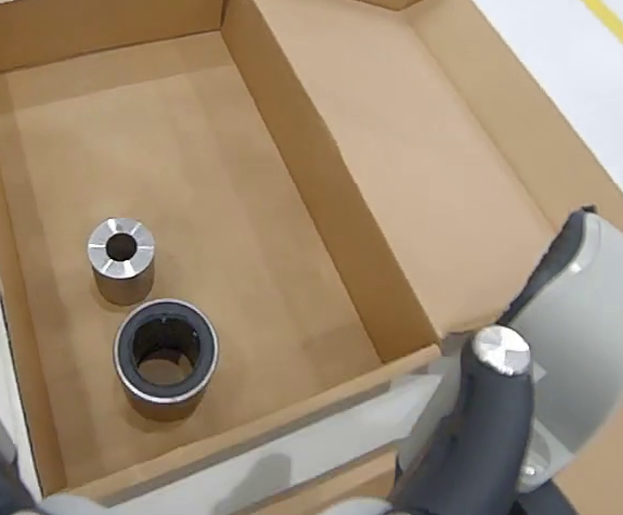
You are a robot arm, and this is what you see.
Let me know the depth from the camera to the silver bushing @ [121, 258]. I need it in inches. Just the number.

12

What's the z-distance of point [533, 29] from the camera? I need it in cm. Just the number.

145

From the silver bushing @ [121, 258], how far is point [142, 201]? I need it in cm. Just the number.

6

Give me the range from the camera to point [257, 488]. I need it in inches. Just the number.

12

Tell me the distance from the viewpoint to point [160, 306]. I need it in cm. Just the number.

26

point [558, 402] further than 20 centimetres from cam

no

